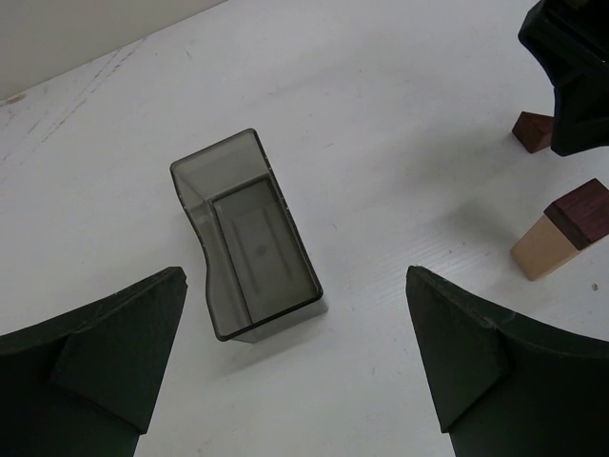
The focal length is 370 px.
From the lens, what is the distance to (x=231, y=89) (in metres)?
0.422

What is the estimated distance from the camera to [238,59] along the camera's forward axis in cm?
43.7

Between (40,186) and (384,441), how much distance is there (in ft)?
1.447

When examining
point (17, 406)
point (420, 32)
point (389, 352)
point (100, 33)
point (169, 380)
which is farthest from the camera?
point (100, 33)

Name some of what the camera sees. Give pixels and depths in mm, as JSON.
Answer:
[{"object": "dark translucent rectangular bin", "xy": [252, 248], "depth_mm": 343}]

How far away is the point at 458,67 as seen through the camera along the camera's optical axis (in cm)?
37.8

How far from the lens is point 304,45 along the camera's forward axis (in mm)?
427

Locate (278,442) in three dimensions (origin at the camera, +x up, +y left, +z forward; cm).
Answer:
(-15.8, 2.2, 28.1)

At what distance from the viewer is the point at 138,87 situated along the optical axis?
1.475ft

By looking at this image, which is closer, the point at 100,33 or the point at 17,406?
the point at 17,406

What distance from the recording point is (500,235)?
30.8 centimetres

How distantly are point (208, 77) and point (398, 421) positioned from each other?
15.88 inches

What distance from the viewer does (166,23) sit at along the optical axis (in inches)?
18.67

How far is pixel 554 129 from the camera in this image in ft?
0.818

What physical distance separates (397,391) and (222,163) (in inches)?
9.33

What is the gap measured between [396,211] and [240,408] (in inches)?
8.28

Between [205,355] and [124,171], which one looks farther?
[124,171]

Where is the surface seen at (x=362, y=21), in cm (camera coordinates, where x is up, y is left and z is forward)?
(24.4, -6.3, 42.5)
